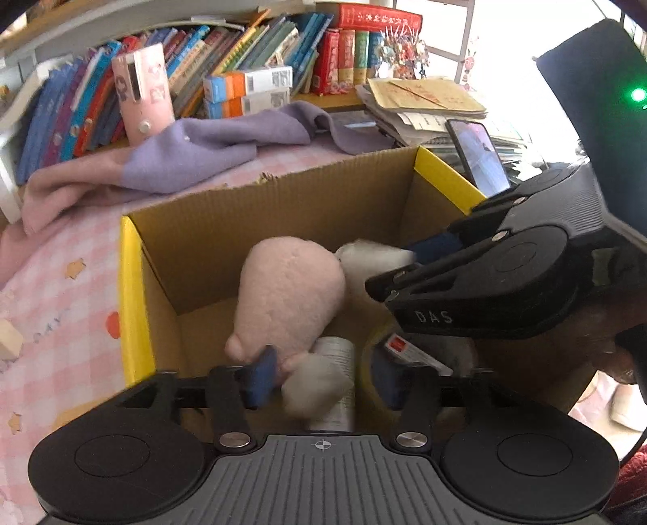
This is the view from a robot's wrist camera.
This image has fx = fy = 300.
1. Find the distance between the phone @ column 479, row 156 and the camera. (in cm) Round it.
I'd estimate 37cm.
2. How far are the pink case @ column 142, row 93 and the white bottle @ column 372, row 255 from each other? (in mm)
Around 403mm, point to point.
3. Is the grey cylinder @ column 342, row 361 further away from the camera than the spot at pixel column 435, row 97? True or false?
false
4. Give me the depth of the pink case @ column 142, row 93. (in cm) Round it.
32cm from the camera.
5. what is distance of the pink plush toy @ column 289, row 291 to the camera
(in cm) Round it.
The depth is 19cm.
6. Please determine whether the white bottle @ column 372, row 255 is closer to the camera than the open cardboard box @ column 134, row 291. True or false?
false
